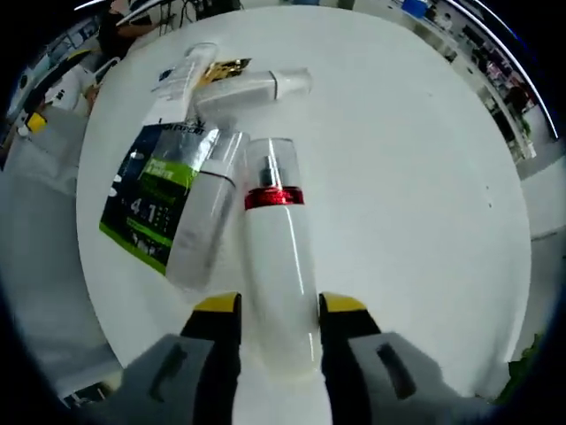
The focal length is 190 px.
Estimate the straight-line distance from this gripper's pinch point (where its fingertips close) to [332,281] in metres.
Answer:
0.03

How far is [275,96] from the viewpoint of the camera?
0.535 feet

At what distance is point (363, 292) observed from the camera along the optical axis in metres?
0.13

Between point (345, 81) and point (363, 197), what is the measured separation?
0.16m

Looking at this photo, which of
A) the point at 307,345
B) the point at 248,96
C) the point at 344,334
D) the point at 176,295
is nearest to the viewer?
the point at 344,334

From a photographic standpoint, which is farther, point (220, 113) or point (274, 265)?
point (220, 113)

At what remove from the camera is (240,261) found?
13.4 cm

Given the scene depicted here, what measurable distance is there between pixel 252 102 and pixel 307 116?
2.23 inches

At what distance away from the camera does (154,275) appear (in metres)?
0.13

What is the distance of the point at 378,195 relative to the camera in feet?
0.50

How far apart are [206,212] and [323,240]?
0.290 feet

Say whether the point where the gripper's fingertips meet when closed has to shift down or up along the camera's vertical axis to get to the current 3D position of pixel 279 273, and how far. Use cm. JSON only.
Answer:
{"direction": "up", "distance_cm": 2.0}

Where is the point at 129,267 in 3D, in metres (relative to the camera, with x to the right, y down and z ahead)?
(-0.144, 0.054, 0.127)

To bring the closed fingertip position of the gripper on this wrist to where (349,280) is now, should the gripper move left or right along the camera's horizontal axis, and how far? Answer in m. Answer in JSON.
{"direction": "right", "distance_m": 0.044}

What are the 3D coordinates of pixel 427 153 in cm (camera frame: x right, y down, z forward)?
(18.1, -7.1, 16.8)

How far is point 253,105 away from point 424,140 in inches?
8.42

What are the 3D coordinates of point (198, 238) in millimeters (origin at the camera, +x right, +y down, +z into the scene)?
(-53, 17, 110)

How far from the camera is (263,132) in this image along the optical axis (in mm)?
160

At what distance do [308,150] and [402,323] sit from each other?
0.19 metres

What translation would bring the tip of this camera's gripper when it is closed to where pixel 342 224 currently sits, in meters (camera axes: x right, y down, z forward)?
(0.038, -0.045, 0.017)

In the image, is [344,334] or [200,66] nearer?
[344,334]

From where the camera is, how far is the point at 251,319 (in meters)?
0.12

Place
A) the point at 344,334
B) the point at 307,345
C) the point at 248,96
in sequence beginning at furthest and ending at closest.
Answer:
the point at 248,96 → the point at 307,345 → the point at 344,334

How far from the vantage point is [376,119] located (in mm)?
173

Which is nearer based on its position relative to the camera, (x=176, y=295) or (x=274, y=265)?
(x=274, y=265)

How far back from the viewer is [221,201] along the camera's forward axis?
11.9 centimetres
